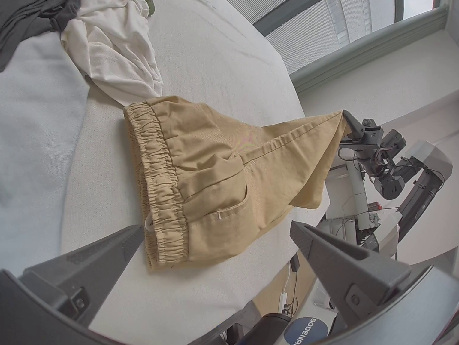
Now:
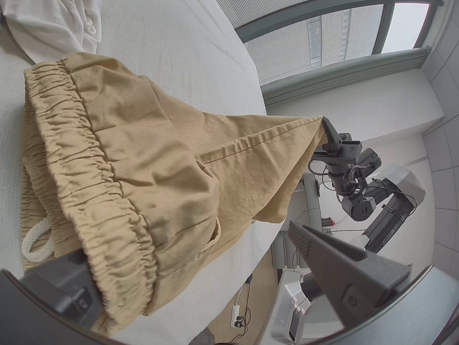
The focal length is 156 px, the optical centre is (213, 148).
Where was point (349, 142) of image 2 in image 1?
[371, 128]
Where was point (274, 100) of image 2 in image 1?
[307, 86]
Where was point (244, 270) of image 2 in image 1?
[289, 247]
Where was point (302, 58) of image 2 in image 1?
[326, 38]
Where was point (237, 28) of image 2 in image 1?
[256, 23]
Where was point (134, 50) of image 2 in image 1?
[184, 81]
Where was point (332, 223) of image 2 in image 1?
[379, 207]
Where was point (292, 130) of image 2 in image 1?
[316, 127]
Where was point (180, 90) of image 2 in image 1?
[223, 104]
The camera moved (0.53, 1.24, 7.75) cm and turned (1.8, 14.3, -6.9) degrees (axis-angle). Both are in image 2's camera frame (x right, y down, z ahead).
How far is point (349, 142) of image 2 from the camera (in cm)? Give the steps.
In image 1: (371, 128)
Lens distortion: too large to triangulate
Estimated depth ~ 25.2 cm
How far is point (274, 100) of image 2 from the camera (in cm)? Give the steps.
In image 1: (307, 86)
Lens distortion: too large to triangulate
Estimated depth ~ 195.1 cm
